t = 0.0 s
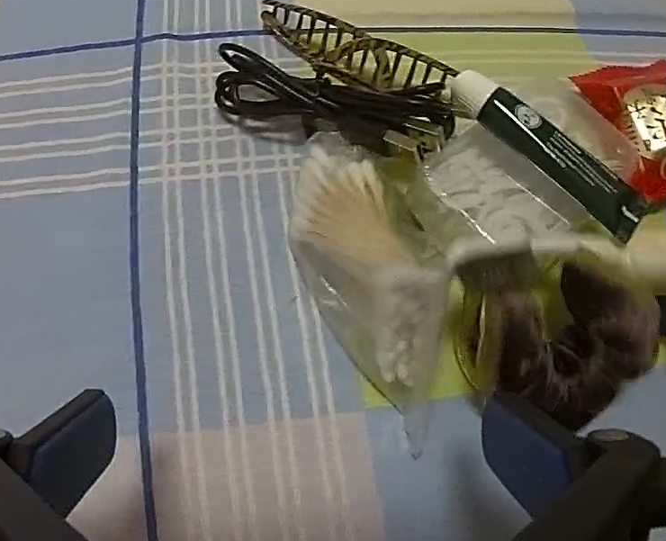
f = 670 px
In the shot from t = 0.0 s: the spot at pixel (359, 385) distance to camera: 214 mm
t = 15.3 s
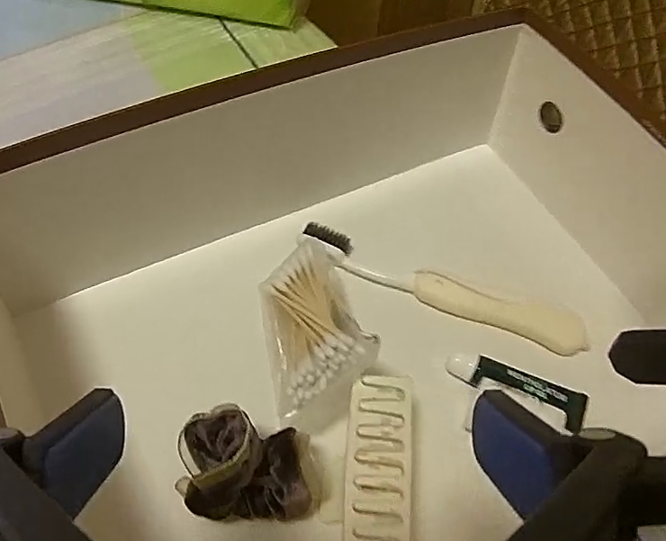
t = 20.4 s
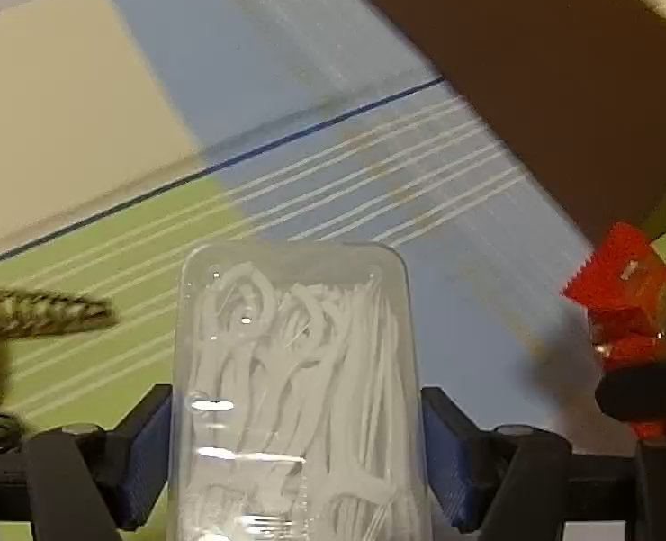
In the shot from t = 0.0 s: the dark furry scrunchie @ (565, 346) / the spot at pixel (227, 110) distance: 149 mm
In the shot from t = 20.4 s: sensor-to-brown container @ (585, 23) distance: 241 mm
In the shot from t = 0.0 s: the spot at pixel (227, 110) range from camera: 249 mm
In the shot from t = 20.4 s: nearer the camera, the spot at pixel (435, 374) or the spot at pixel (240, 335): the spot at pixel (240, 335)
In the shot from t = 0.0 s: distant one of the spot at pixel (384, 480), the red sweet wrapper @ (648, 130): the red sweet wrapper @ (648, 130)
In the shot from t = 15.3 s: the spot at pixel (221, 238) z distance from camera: 374 mm
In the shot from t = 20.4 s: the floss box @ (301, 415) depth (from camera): 134 mm
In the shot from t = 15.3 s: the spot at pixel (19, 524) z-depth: 70 mm
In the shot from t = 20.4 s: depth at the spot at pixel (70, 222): 263 mm
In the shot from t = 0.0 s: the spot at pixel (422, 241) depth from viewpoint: 204 mm
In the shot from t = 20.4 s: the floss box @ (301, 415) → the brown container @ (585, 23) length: 197 mm
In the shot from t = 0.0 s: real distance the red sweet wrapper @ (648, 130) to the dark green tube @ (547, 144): 65 mm
